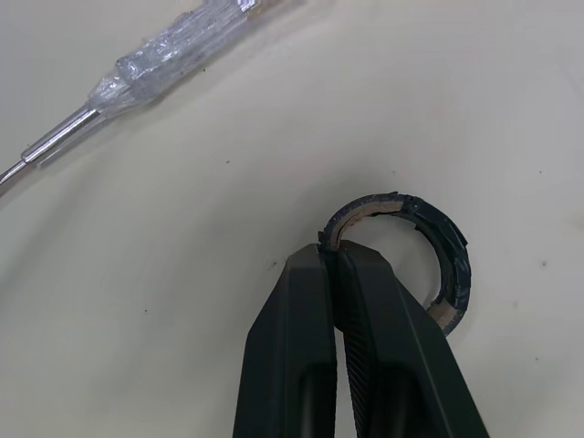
- What's the depth of the surface at x=333, y=230 in this frame? Reply in plain English.
- It's 3.7 in away.
- Estimate the camera's range to the surface at x=73, y=192. Reply in plain English.
- Roughly 4.8 in from the viewpoint.
- What depth does the camera see the surface at x=309, y=193 at? Reply in plain English.
- Around 4.7 in.
- Quick one: depth of the surface at x=375, y=223? Reply in plain English.
- Depth: 4.4 in.
- Let me know the depth of the surface at x=186, y=149. Reply in plain English.
- 4.9 in.
- What is the depth value of the surface at x=520, y=302? Reply in plain English.
- About 4.5 in.
- What's the z-distance of the surface at x=209, y=109 from the camera? Reply in plain English.
- The depth is 4.9 in.
